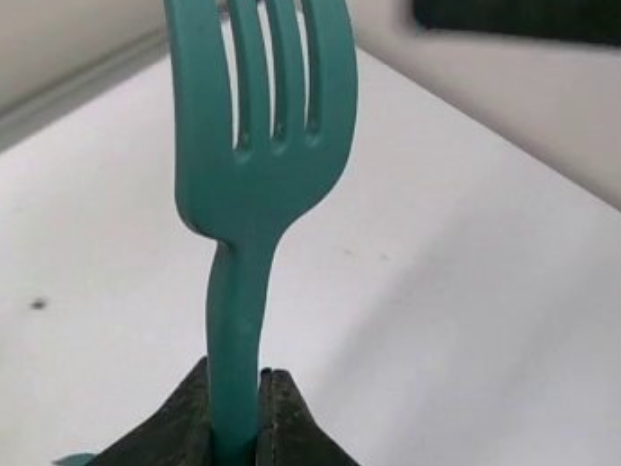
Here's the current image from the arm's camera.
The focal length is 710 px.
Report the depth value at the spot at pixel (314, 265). approximately 25.4 in
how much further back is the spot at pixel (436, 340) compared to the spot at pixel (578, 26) approximately 17.1 in
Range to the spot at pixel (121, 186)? approximately 25.6 in
